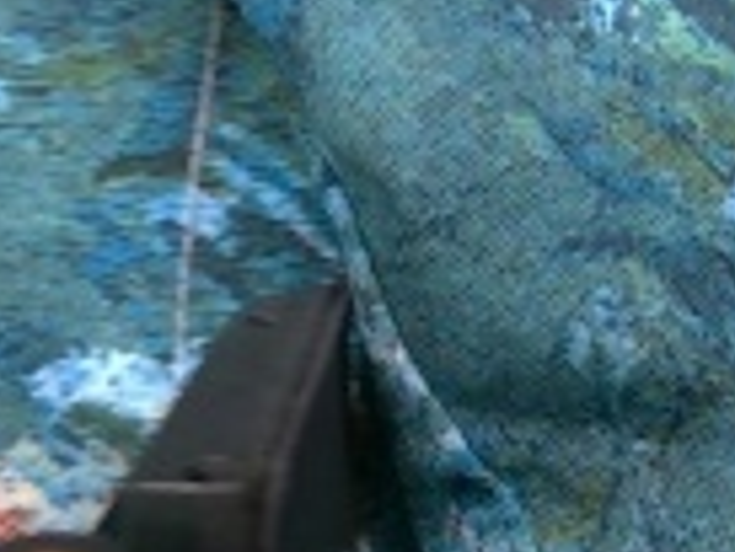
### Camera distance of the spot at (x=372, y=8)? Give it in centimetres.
11.3 centimetres

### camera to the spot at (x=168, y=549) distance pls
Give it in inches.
2.9 inches

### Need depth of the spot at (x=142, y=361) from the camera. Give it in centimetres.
10.5 centimetres

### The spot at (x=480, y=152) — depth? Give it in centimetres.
10.4 centimetres

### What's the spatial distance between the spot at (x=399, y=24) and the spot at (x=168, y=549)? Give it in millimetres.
58 millimetres

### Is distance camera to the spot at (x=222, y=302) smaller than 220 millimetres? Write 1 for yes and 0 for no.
1

